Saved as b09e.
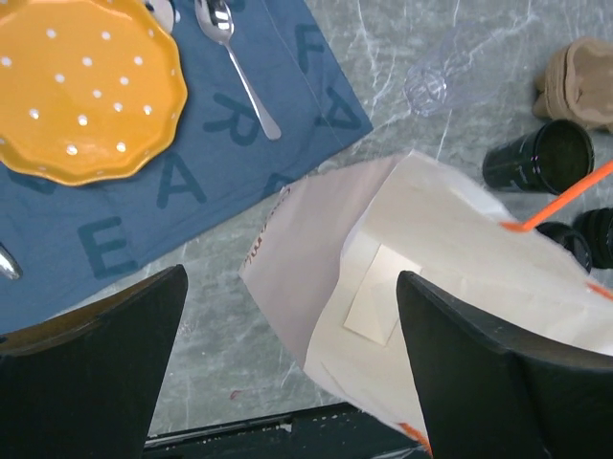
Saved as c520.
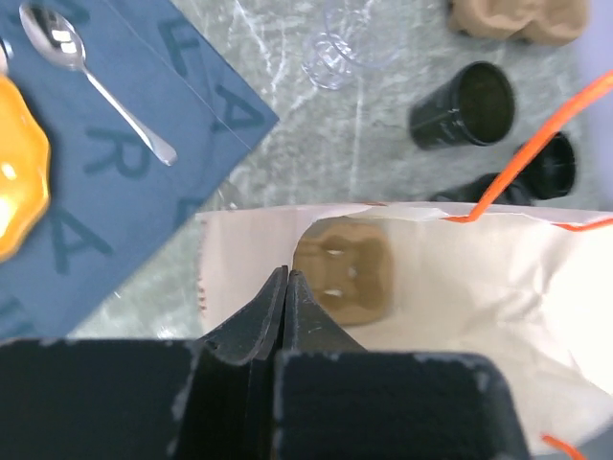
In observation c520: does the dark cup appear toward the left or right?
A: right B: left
A: right
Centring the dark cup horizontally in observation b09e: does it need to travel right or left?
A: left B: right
A: left
